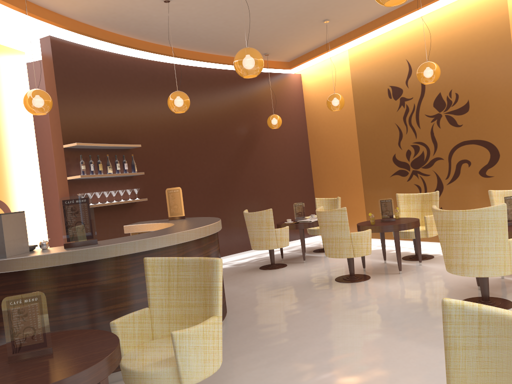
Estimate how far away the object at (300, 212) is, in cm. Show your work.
Edge pixels: (298, 202), (300, 219)
True size ≈ 31.6 cm
Apparent size = √((300 − 298)² + (219 − 202)²) = 17 px
Focal length ≈ 440 px
Distance = focal length × true size ÷ apparent size = 440 × 31.6 ÷ 17 = 817.9 cm
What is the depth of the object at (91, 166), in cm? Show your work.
Edge pixels: (90, 155), (92, 174)
True size ≈ 28.6 cm
Apparent size = √((92 − 90)² + (174 − 155)²) = 19 px
Distance = focal length × true size ÷ apparent size = 440 × 28.6 ÷ 19 = 662.3 cm
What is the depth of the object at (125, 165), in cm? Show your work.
Edge pixels: (123, 155), (125, 173)
True size ≈ 28.6 cm
Apparent size = √((125 − 123)² + (173 − 155)²) = 18 px
Distance = focal length × true size ÷ apparent size = 440 × 28.6 ÷ 18 = 699.1 cm
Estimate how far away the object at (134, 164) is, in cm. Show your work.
Edge pixels: (132, 154), (134, 172)
True size ≈ 29.4 cm
Apparent size = √((134 − 132)² + (172 − 154)²) = 18 px
Distance = focal length × true size ÷ apparent size = 440 × 29.4 ÷ 18 = 718.7 cm
